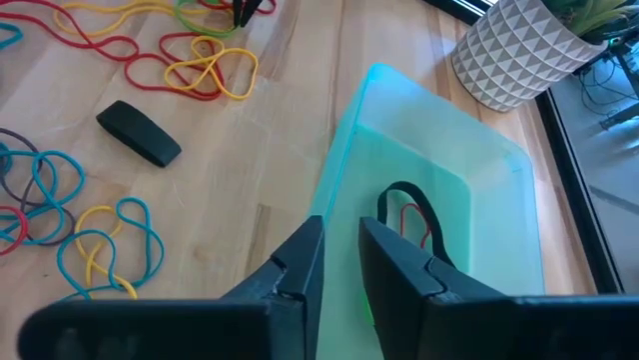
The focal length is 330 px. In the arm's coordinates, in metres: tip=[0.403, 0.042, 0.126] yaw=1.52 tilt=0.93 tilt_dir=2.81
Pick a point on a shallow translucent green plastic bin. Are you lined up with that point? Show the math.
Shallow translucent green plastic bin: pixel (409, 139)
Going straight down, the gripper lands at: (263, 299)
Offset right in the picture ≈ 0.141 m
Offset up in the picture ≈ 0.167 m
Picture right, in the arm's axes = (cos(yaw), sin(yaw)) = (cos(1.52), sin(1.52)) = (0.051, 0.999)
Picture up, in the arm's axes = (-sin(yaw), cos(yaw)) = (-0.999, 0.051)
Move = offset right × picture right + offset up × picture up = 0.141 × (0.051, 0.999) + 0.167 × (-0.999, 0.051) = (-0.160, 0.149) m
Target = tip + move = (0.403, 0.042) + (-0.160, 0.149) = (0.243, 0.191) m
Distance to move = √((-0.160)² + 0.149²) = 0.219 m
Lined up (within 0.02 m)? 0.219 ≥ 0.02, so no
